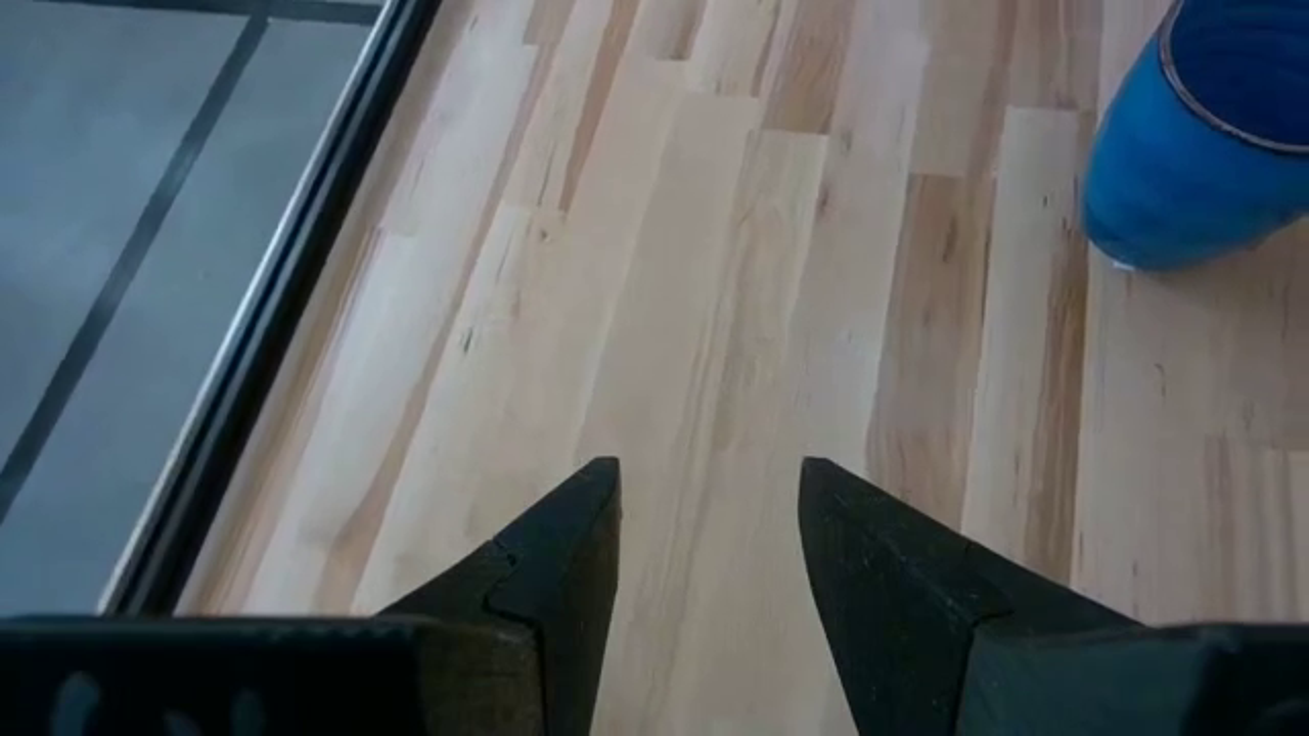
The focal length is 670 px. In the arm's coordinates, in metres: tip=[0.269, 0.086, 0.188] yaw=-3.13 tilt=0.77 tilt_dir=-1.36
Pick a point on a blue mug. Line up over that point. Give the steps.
Blue mug: pixel (1197, 176)
Where the gripper would land: (772, 590)
Gap right in the image ~ 0.166 m
Gap up in the image ~ 0.133 m
Image right, in the arm's axes = (cos(yaw), sin(yaw)) = (cos(-3.13), sin(-3.13)) = (-1.000, -0.012)
Image up, in the arm's axes = (-sin(yaw), cos(yaw)) = (0.012, -1.000)
Move = gap right * image right + gap up * image up = 0.166 * (-1.000, -0.012) + 0.133 * (0.012, -1.000) = (-0.164, -0.135) m
Goal = tip + move = (0.269, 0.086) + (-0.164, -0.135) = (0.105, -0.049) m
Distance to move = sqrt((-0.164)**2 + (-0.135)**2) = 0.212 m
Lined up before the move (within 0.02 m)? 0.212 >= 0.02, so no
